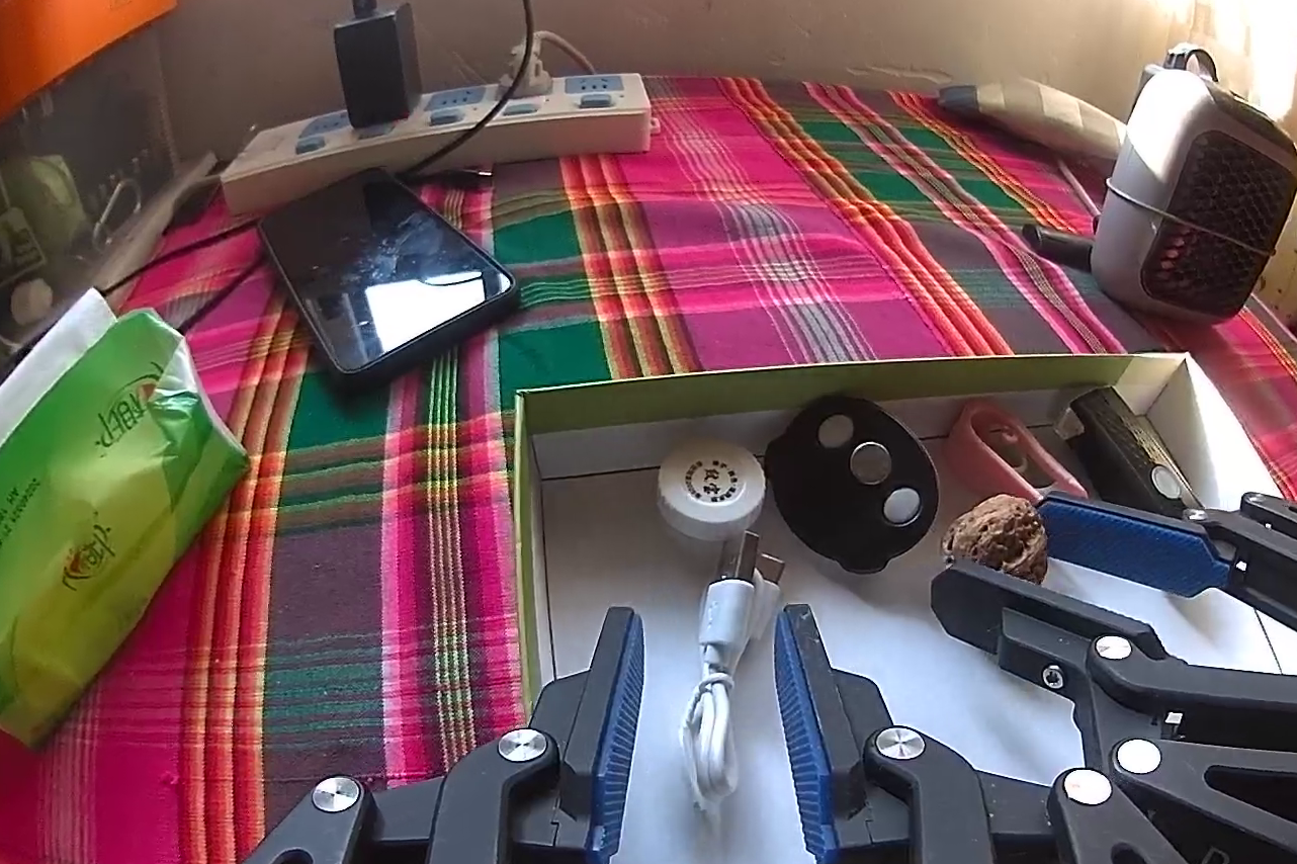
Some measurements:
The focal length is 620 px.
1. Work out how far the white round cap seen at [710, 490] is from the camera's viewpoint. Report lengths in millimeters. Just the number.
152
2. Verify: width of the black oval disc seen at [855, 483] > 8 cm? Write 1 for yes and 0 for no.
0
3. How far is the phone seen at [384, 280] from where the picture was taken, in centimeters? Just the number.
21
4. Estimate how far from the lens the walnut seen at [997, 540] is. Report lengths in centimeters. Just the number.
14
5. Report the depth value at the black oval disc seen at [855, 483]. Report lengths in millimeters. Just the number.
157
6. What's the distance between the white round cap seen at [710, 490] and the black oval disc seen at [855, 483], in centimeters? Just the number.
4
